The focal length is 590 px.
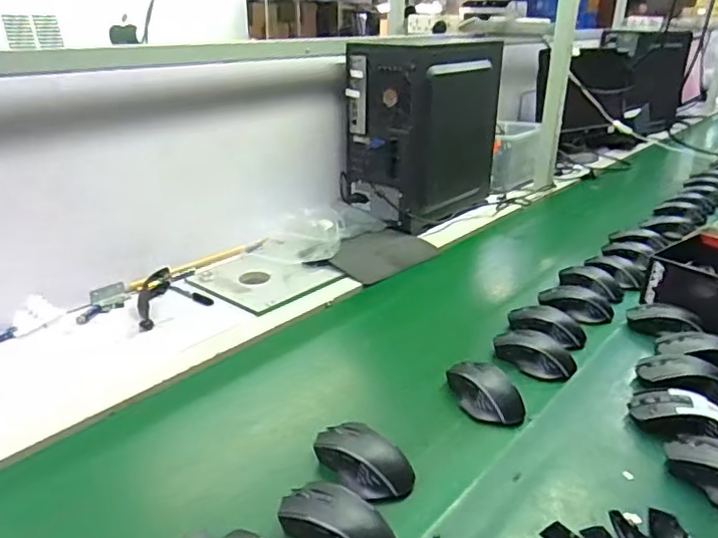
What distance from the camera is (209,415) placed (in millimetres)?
712

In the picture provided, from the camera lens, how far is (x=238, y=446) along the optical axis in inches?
26.65

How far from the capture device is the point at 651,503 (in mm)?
599

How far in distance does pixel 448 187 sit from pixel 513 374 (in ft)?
1.896

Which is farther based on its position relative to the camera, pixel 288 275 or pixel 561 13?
pixel 561 13

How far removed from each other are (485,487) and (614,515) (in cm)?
12.2

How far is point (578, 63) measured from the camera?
2.017 metres

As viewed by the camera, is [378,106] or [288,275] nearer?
[288,275]

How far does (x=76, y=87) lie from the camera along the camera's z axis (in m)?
0.900

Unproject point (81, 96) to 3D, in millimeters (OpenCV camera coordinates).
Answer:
(-428, -266, 908)

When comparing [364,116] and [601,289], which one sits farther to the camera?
[364,116]

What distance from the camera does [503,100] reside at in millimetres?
1896

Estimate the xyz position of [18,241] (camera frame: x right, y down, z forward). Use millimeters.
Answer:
(-512, -42, 885)

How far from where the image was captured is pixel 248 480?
2.112 feet

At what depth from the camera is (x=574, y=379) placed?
769 millimetres

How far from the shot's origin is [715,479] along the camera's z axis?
0.595 meters

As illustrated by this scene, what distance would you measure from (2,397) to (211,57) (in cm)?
67.7

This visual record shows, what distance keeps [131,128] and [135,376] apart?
0.427 metres

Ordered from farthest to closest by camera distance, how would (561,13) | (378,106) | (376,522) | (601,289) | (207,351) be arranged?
(561,13)
(378,106)
(601,289)
(207,351)
(376,522)

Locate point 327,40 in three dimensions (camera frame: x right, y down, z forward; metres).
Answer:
(-0.062, -0.456, 1.174)

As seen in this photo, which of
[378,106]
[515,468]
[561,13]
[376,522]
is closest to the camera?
[376,522]

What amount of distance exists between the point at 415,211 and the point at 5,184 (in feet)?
2.449

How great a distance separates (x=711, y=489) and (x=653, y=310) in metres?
0.362
